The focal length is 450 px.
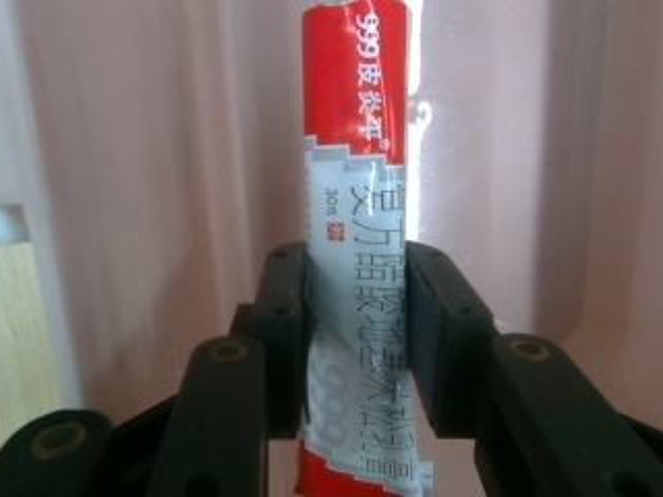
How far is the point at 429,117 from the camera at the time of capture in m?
0.178

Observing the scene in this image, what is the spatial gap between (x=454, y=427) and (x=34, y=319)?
0.182m

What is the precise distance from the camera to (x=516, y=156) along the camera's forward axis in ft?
0.609

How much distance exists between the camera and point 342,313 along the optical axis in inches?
3.16

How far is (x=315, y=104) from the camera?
0.073 meters

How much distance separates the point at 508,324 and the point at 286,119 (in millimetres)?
132

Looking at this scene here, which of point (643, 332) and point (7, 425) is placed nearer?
point (643, 332)

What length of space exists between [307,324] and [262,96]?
11.7 centimetres

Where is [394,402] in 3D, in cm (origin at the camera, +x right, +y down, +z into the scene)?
(1.1, 2.8, 8.3)

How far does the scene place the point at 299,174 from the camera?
0.588 ft

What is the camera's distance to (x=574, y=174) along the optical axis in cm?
18.9

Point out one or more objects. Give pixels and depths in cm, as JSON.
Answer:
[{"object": "red-and-white soft ointment tube", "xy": [355, 249], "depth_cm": 7.7}]

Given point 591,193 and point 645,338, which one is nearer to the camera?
point 645,338

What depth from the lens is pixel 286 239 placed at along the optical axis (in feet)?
0.610

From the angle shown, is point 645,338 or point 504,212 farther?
point 504,212

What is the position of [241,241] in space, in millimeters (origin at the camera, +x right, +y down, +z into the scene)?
(-37, -3, 183)

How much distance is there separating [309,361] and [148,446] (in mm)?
33

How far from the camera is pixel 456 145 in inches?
7.17
